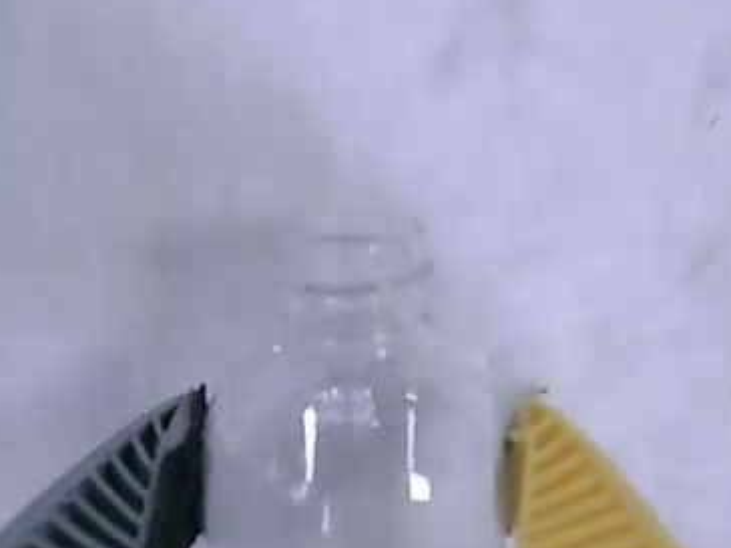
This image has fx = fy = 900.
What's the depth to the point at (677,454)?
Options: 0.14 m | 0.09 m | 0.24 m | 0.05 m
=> 0.14 m
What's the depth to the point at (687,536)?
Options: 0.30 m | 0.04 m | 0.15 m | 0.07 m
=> 0.15 m
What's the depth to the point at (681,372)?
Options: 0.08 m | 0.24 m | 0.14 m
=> 0.14 m
